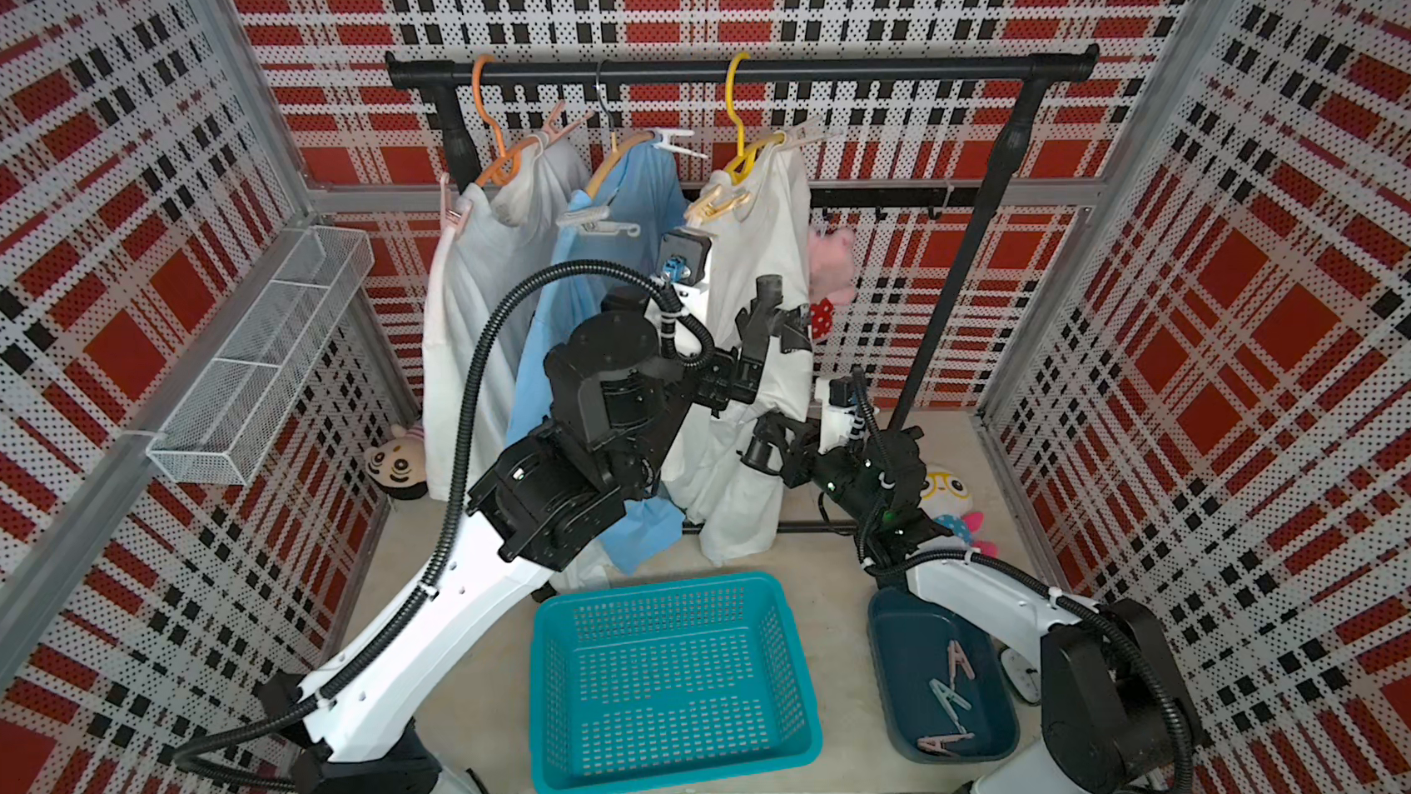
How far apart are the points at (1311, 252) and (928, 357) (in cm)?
38.6
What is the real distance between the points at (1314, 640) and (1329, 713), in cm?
7.3
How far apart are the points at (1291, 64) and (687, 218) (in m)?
0.688
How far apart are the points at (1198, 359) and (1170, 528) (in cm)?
22.5
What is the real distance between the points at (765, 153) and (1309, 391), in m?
0.633
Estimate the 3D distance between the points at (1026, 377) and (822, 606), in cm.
61.7
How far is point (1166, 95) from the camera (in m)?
0.803
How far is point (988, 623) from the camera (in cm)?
56.0
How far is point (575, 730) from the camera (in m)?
0.844
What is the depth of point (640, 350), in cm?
37.2
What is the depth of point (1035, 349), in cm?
111.5
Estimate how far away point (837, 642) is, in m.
0.928
